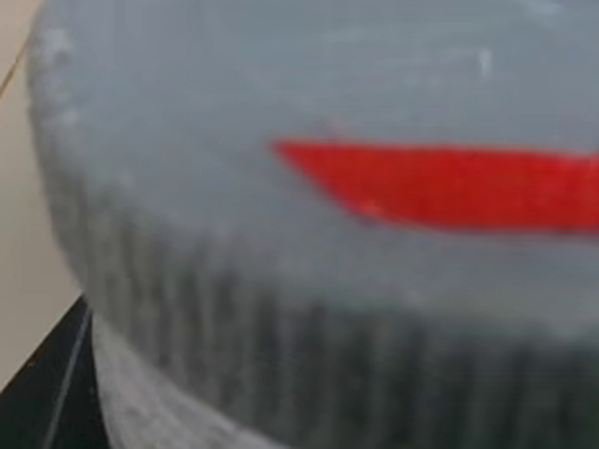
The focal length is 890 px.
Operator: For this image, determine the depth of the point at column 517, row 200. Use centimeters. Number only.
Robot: 5.3
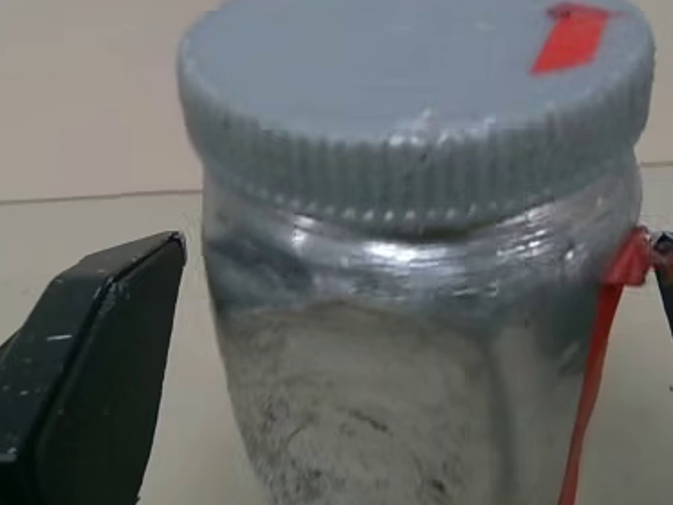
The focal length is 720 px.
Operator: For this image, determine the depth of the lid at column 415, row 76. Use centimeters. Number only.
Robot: 6.4
